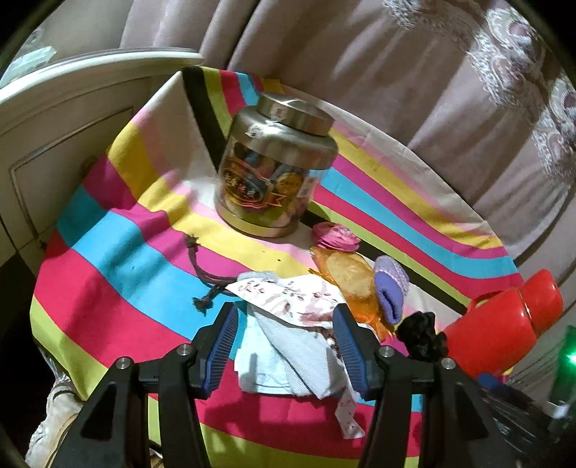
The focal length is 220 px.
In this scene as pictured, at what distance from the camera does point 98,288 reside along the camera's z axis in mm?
142

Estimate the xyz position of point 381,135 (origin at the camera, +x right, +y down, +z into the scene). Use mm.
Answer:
(231, -265, 441)

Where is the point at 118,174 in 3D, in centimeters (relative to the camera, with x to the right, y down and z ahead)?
(-18.4, -8.2, 18.7)

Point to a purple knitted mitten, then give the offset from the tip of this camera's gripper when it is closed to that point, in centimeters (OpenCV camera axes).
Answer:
(390, 288), offset (13.3, 1.5, 12.2)

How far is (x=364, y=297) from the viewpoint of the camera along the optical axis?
258mm

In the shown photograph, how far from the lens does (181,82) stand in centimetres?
19.9

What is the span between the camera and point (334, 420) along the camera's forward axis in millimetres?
164

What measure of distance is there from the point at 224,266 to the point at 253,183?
3.88 inches

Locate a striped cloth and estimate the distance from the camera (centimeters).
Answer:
[119,248], 17.2 centimeters

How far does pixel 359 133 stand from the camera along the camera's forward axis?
451mm

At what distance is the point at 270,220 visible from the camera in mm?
272

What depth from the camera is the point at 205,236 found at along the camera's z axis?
258mm

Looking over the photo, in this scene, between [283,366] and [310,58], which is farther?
[310,58]

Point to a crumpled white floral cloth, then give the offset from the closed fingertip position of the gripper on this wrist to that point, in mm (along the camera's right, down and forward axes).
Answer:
(288, 298), offset (4, 7, 49)

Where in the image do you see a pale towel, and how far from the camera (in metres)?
[288,360], 0.159 metres

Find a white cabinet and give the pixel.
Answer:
(54, 143)

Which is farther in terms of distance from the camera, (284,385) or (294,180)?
(294,180)

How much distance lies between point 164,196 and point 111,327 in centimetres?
17.1

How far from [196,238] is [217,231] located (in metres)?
0.032

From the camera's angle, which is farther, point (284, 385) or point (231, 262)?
point (231, 262)

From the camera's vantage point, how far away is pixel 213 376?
71 millimetres

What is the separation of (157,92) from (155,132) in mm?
53

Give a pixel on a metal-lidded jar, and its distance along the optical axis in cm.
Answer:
(273, 162), 21.7 cm
